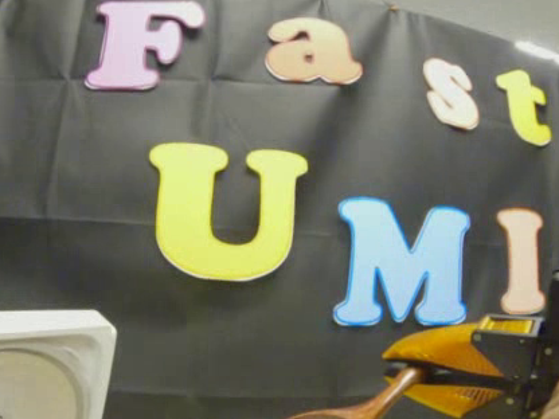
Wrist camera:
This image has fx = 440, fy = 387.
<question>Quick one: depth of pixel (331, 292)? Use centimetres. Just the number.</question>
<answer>100.7</answer>
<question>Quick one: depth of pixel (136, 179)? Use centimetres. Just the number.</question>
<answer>97.0</answer>
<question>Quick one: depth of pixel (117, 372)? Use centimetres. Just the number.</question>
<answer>86.0</answer>
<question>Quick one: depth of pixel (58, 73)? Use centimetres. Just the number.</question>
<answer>99.6</answer>
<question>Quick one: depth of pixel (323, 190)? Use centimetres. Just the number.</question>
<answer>106.0</answer>
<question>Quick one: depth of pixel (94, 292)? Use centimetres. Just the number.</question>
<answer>88.5</answer>
